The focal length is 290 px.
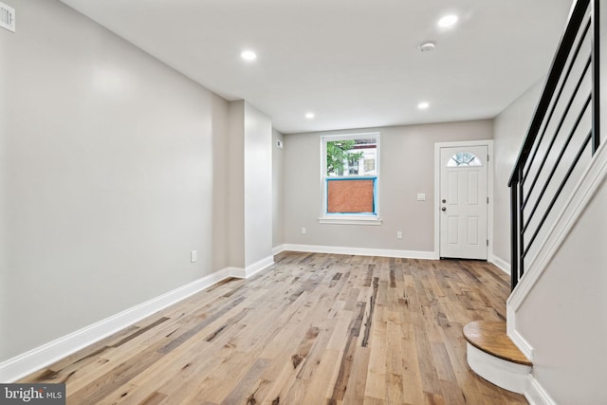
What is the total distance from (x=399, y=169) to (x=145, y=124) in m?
4.07

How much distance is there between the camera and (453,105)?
4.02m

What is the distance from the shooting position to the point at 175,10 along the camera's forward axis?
204 cm

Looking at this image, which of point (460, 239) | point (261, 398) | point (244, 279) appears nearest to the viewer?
point (261, 398)

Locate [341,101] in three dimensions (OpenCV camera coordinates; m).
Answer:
(0.52, -1.37, 3.85)

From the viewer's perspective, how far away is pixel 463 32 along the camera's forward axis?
2.27 m

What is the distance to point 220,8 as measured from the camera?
200 centimetres

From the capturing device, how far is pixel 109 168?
228 cm

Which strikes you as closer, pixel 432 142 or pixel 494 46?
pixel 494 46

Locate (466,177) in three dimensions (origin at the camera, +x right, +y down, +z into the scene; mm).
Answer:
(2746, -416, 4816)

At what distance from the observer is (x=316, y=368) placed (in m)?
1.81

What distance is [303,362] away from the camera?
1.88 meters

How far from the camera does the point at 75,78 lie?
2.04 metres

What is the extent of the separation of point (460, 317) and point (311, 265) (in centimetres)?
240

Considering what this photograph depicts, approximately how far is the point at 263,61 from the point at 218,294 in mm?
2509

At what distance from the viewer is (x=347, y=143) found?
5594 mm

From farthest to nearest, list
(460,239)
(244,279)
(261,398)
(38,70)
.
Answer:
(460,239)
(244,279)
(38,70)
(261,398)

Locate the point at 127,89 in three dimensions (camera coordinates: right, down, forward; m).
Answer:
(-1.51, -0.97, 2.45)

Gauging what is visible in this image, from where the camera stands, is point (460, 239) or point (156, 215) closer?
point (156, 215)

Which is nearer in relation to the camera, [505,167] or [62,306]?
[62,306]

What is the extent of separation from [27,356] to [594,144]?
320 cm

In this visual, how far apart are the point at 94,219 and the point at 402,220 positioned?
450 centimetres

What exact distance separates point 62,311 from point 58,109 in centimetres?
138
